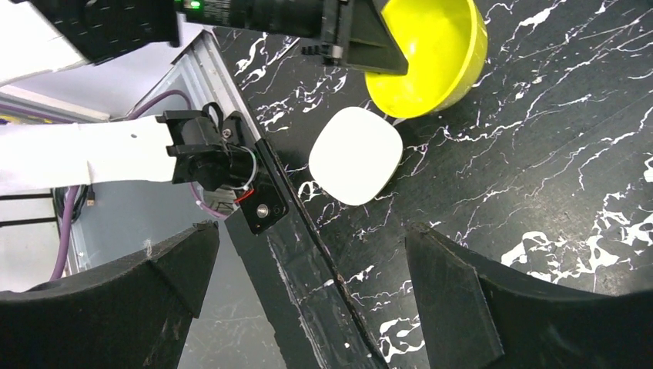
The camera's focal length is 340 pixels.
Q: Does the yellow bowl at 436,27 lie closer than 0.39 m to the tips of the claw?
A: yes
